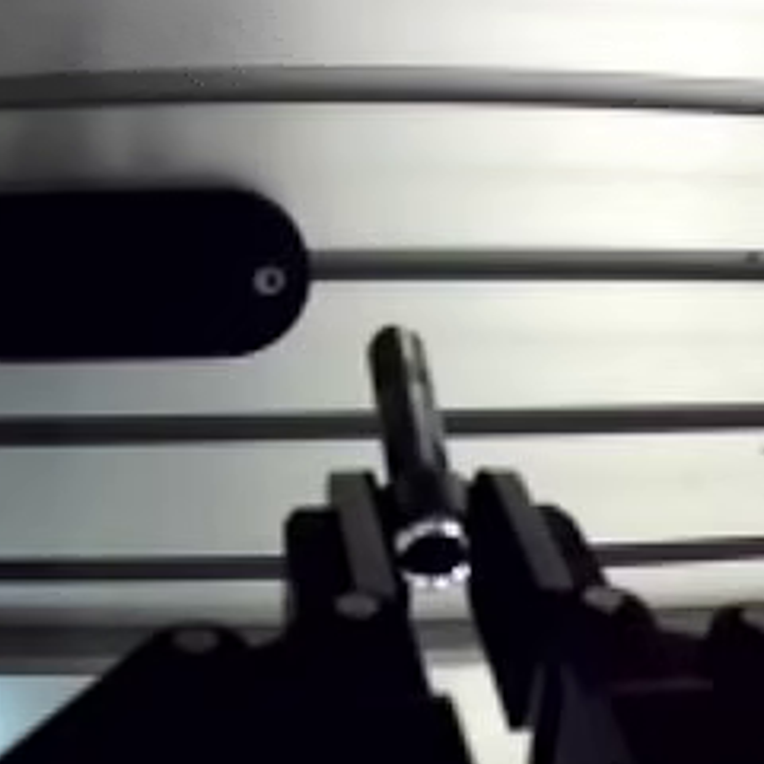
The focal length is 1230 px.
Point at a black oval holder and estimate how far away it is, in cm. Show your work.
Location: (71, 272)
Opposite edges: (113, 189), (113, 358)
Span in the image = 358 − 189 = 169 px
Physical span ≈ 4.4 cm
Distance = focal length × physical span ÷ span in the image = 1230 × 4.4 ÷ 169 = 32.0 cm
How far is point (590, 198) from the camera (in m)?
0.318
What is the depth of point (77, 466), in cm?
35.8
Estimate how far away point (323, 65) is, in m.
0.306
